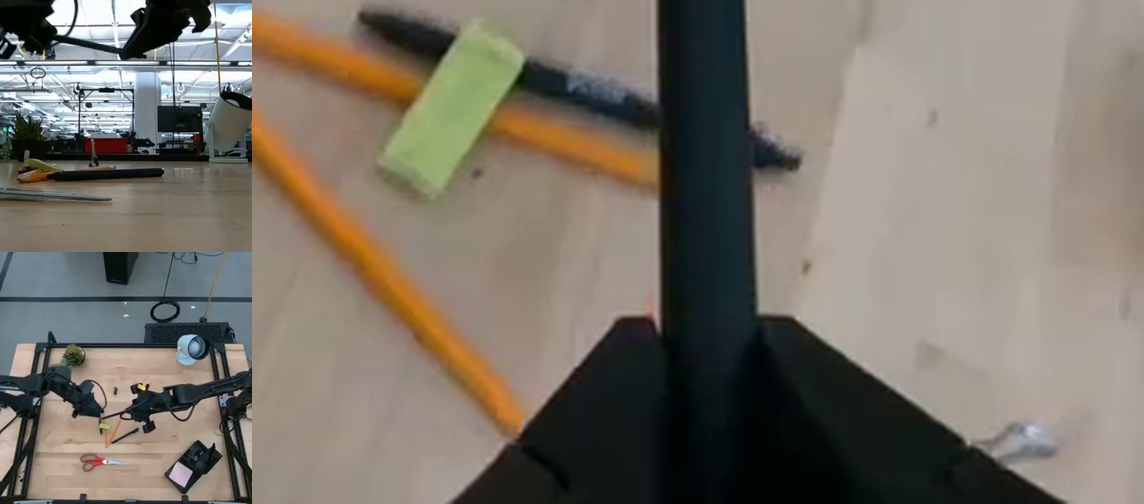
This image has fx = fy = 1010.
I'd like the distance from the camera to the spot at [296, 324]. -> The spot at [296, 324] has a depth from the camera of 25.1 cm.
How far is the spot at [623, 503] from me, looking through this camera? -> The estimated depth of the spot at [623, 503] from the camera is 6.6 cm.
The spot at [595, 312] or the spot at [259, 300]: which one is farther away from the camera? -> As for the spot at [595, 312] and the spot at [259, 300], the farther away is the spot at [595, 312].
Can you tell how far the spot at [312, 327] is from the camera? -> From where the picture was taken, the spot at [312, 327] is about 25.3 cm away.
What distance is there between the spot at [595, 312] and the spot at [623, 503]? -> The spot at [623, 503] lies at a distance from the spot at [595, 312] of about 22.5 cm.
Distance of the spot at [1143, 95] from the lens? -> The distance from the camera to the spot at [1143, 95] comes out to 42.9 cm.
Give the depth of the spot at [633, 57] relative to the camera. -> From the viewpoint of this photo, the spot at [633, 57] is 32.0 cm away.
